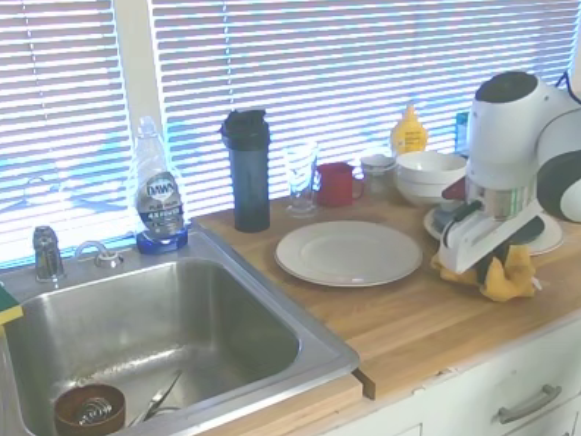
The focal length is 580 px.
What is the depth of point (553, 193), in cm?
64.3
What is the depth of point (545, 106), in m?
0.681
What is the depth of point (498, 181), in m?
0.743
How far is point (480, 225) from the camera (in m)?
0.787
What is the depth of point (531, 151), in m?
0.717
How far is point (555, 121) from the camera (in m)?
0.692
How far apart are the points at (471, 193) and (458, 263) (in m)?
0.098
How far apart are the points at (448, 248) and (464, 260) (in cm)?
3.2
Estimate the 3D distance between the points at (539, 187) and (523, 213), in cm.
19.0
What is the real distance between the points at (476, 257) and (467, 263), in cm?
1.8
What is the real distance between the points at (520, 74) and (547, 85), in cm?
3.5
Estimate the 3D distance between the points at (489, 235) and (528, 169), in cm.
11.5
